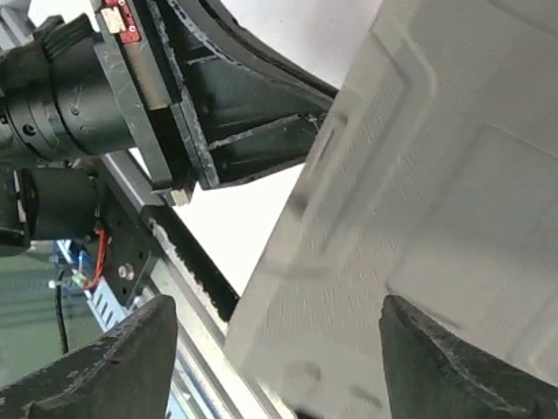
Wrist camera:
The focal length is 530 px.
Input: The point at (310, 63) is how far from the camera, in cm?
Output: 32.0 centimeters
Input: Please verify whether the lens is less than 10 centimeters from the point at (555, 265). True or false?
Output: false
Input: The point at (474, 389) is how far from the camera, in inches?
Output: 3.2 inches
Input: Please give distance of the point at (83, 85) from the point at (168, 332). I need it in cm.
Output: 14.0 centimeters
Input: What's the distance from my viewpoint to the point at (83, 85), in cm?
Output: 23.2 centimeters
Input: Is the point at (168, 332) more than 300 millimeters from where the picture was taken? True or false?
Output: false
